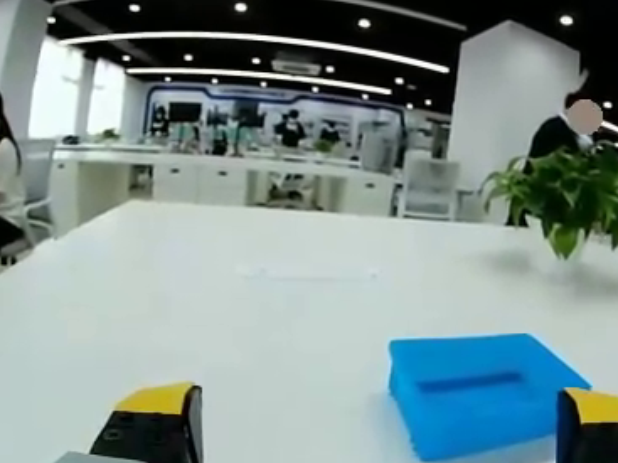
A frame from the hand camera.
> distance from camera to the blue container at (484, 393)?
304 millimetres
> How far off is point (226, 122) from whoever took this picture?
5370 millimetres
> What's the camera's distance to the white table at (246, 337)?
410 millimetres
